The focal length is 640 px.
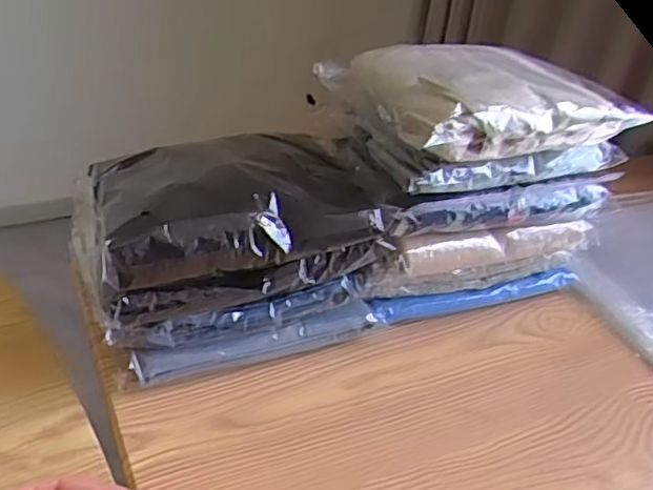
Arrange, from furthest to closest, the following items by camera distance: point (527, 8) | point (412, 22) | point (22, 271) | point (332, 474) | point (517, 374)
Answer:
point (22, 271), point (412, 22), point (527, 8), point (517, 374), point (332, 474)

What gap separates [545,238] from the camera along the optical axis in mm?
712

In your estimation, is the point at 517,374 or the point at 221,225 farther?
the point at 517,374

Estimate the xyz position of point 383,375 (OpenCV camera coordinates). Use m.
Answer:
(0.056, 0.131, 0.640)

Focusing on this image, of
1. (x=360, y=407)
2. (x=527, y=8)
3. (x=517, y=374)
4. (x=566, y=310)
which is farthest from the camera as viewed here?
(x=527, y=8)

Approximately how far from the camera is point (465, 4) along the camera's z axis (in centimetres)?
160.6

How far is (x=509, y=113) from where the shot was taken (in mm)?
593

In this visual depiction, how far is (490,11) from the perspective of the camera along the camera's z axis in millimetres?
1551

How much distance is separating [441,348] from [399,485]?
180 mm

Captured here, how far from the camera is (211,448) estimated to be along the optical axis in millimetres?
546

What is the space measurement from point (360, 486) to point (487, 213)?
0.975ft

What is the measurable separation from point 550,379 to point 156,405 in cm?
39.4

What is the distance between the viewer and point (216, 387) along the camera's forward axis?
600 mm

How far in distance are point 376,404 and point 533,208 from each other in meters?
0.266

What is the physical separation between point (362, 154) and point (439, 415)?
27.9 centimetres

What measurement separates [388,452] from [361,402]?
0.061 meters

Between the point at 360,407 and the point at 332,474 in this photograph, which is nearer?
the point at 332,474

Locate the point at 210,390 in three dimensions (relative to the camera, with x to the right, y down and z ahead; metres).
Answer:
(-0.110, 0.138, 0.597)

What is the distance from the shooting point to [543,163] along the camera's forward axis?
2.227 ft

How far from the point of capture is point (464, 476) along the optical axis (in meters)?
0.568

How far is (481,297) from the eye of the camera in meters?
0.750

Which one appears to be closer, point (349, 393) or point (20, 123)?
point (349, 393)

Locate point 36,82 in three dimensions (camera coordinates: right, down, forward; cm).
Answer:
(-96.7, -54.2, 206.5)
